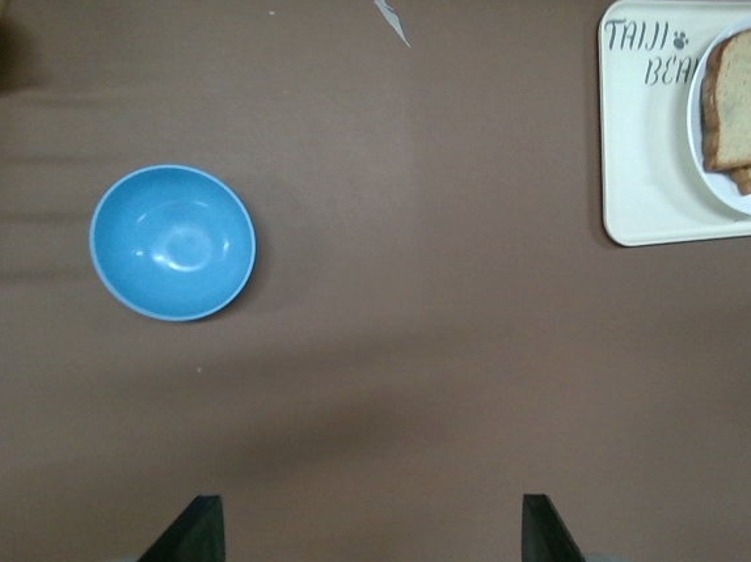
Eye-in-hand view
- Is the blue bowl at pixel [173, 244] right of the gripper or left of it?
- Left.
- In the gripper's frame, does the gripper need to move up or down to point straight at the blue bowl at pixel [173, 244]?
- Up.
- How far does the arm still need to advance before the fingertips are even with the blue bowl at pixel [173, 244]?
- 0.318 meters.
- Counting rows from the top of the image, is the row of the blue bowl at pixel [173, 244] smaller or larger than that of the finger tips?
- Smaller.
